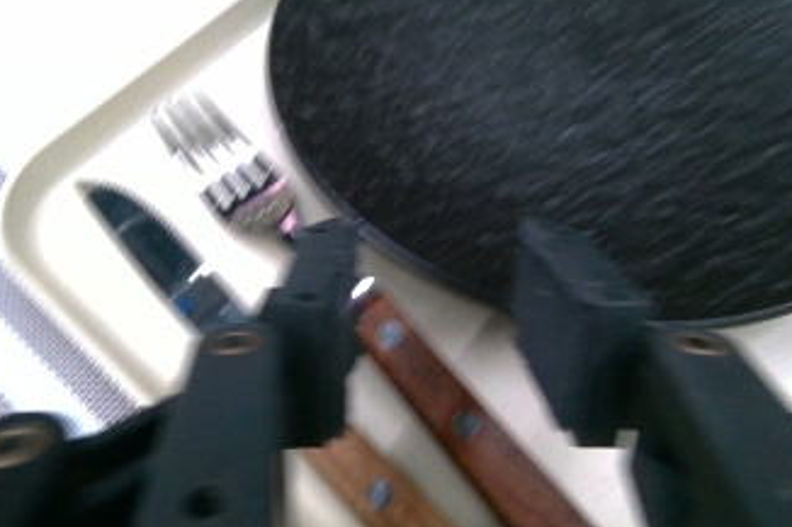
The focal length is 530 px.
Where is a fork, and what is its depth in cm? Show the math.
Pixel: (244, 185)
Edge pixels: (201, 193), (249, 145)
Size in the image = √((249 − 201)² + (193 − 145)²) = 68 px
Real size ≈ 2.3 cm
Depth = focal length × real size / size in the image = 530 × 2.3 / 68 = 17.9 cm
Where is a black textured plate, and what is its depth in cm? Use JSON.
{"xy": [662, 108], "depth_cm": 17.3}
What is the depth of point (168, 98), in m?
0.192
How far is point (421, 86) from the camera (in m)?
0.174
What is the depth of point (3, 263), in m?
0.167
